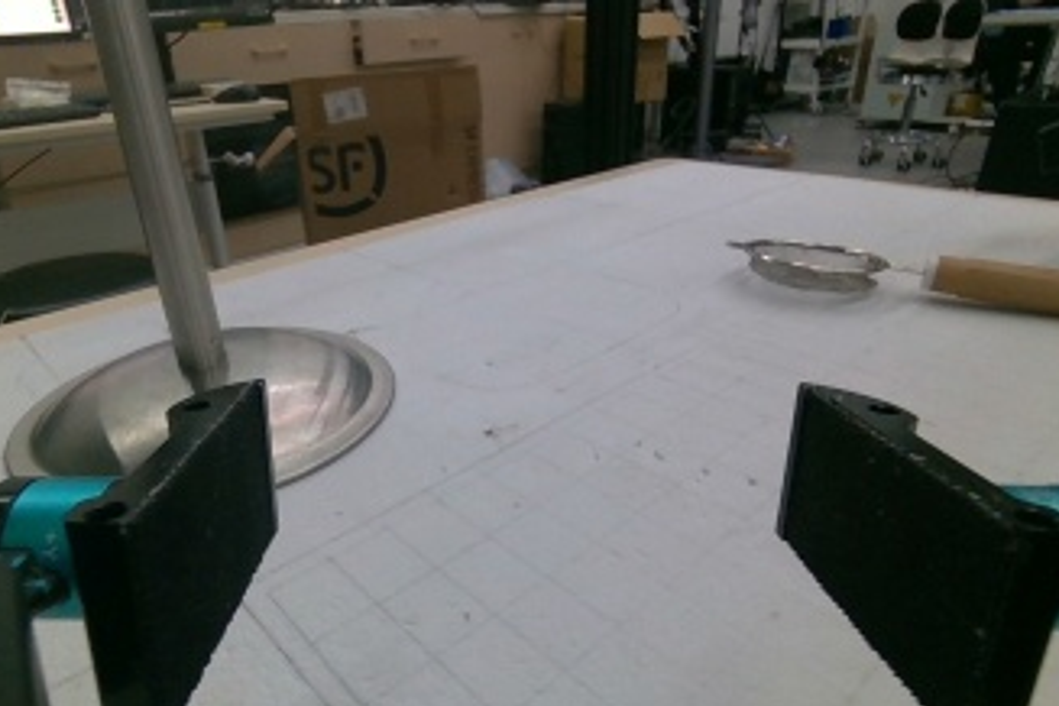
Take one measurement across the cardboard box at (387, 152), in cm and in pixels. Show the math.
Physical span: about 51.3 cm
Opposite edges: (298, 161), (481, 143)
Apparent span = sqrt((481 - 298)^2 + (161 - 143)^2) = 184 px
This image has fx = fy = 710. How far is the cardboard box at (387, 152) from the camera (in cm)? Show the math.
Distance from the camera = focal length * physical span / apparent span = 710 * 51.3 / 184 = 198.0 cm
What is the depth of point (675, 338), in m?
0.324
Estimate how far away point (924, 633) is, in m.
0.075
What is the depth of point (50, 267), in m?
1.186
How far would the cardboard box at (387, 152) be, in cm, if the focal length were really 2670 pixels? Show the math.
Distance from the camera = focal length * physical span / apparent span = 2670 * 51.3 / 184 = 744.4 cm
